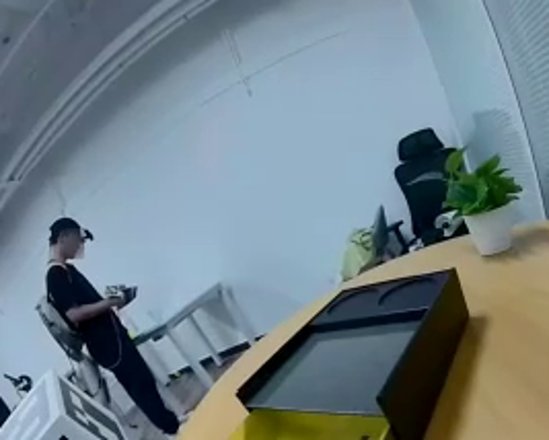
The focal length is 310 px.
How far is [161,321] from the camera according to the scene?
2.28 m

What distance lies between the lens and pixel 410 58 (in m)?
2.21

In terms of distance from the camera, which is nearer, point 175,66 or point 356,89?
point 356,89

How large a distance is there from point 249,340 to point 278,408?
2855 millimetres

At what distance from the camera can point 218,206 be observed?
2.96 m

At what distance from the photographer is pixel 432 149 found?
2.09m

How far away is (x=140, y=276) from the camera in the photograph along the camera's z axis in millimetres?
3383

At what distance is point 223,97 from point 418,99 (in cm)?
155.5

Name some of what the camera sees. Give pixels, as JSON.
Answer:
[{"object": "person", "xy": [93, 313]}]

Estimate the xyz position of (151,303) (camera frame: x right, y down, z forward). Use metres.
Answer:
(-1.328, 0.796, 3.394)

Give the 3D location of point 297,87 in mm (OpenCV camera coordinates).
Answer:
(127, -1041, 2573)

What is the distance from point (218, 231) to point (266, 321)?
93.9 cm

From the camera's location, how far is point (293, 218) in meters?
2.74

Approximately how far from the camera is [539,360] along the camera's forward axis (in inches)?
8.15

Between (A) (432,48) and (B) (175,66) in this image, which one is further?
(B) (175,66)

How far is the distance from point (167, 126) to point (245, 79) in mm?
809

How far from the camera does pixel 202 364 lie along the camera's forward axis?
3294 mm

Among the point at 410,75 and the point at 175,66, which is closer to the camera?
the point at 410,75
